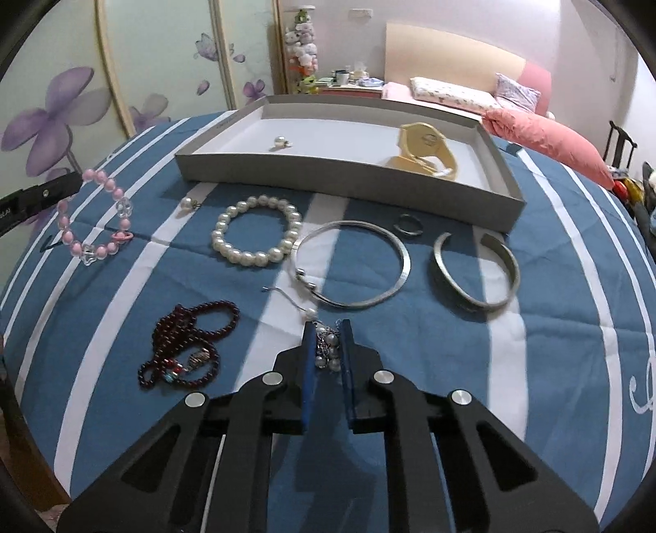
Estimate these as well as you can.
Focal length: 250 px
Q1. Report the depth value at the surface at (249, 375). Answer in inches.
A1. approx. 4.5 inches

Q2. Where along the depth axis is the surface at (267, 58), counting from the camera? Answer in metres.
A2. approx. 1.443 metres

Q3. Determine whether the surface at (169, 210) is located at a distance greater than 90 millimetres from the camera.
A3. yes

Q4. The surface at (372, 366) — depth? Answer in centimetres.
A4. approx. 8.7 centimetres

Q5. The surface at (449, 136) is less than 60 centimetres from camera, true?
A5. yes

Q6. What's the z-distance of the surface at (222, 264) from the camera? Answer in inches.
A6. approx. 6.3 inches

